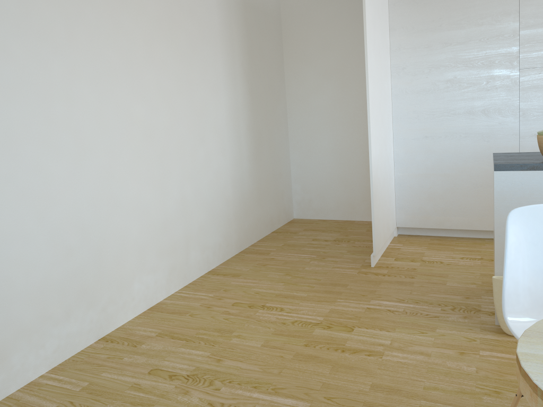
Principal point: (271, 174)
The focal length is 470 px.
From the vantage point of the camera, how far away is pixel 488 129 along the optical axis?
13.9ft

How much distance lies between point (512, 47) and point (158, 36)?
9.81 ft

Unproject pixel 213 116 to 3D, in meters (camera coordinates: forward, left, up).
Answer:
(4.16, 0.51, 0.51)

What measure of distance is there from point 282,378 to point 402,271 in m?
1.72

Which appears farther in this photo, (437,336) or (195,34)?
(195,34)

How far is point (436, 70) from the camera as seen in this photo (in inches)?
171

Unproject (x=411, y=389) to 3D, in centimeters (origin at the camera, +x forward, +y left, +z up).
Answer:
(219, -65, -100)

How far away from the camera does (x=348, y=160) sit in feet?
17.9

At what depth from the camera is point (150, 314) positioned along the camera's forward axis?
3236 millimetres

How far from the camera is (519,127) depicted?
414cm

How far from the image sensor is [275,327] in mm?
2906

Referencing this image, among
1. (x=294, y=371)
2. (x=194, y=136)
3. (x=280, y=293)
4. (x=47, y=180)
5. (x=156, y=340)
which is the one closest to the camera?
(x=294, y=371)

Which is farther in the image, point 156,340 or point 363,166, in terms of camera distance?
point 363,166

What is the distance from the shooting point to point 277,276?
12.5ft

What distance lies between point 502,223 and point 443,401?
1.08m

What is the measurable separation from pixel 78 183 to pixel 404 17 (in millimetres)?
3269

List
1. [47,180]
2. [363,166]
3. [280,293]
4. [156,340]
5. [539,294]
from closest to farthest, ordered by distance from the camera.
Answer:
[539,294]
[47,180]
[156,340]
[280,293]
[363,166]

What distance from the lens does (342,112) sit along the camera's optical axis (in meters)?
5.40

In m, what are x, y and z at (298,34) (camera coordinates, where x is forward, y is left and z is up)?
(5.48, -0.32, 1.63)

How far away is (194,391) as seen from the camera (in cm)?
228

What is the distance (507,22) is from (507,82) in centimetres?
51

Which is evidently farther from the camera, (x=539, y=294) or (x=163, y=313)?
(x=163, y=313)

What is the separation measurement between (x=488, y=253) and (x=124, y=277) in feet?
9.77
